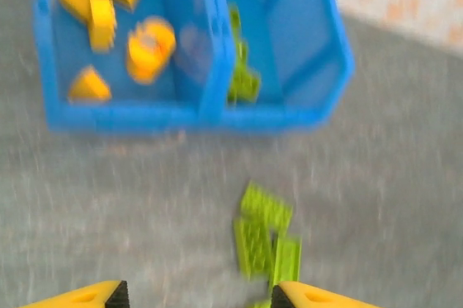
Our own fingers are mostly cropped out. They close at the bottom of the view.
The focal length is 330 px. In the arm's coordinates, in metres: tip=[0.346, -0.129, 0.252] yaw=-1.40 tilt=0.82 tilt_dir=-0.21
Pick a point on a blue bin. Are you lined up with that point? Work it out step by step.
Blue bin: at (301, 55)
Where the gripper would land if it went straight down: (109, 280)
Offset right in the picture ≈ 0.206 m
Offset up in the picture ≈ 0.265 m
Picture right, in the arm's axes = (cos(yaw), sin(yaw)) = (cos(-1.40), sin(-1.40)) = (0.170, -0.985)
Picture up, in the arm's axes = (-sin(yaw), cos(yaw)) = (0.985, 0.170)
Move = offset right * picture right + offset up * picture up = 0.206 * (0.170, -0.985) + 0.265 * (0.985, 0.170) = (0.296, -0.158) m
New position = tip + move = (0.346, -0.129) + (0.296, -0.158) = (0.642, -0.287) m
Distance to move = sqrt(0.296^2 + (-0.158)^2) = 0.336 m
Lined up (within 0.02 m)? 0.336 >= 0.02, so no
